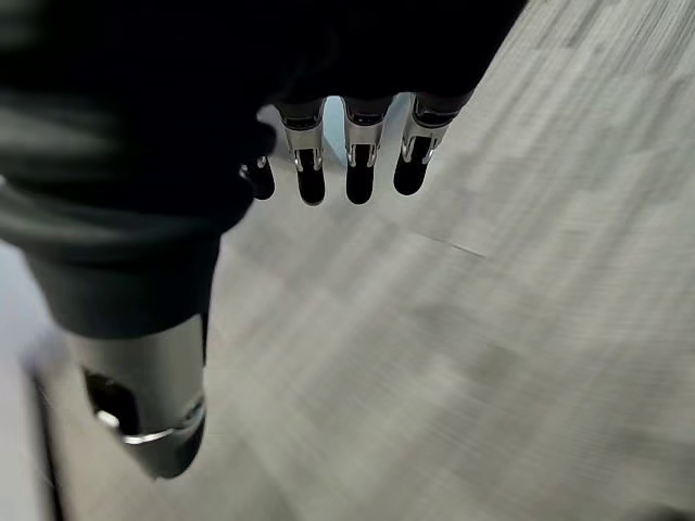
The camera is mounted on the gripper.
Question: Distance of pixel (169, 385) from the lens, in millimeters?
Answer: 98 mm

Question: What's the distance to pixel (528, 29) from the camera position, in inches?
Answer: 33.8 in

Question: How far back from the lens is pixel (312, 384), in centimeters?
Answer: 72.5 cm

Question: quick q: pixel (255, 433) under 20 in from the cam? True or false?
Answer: False

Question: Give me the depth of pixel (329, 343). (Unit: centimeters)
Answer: 74.6 cm

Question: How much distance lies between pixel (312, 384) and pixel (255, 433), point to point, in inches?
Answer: 6.6 in

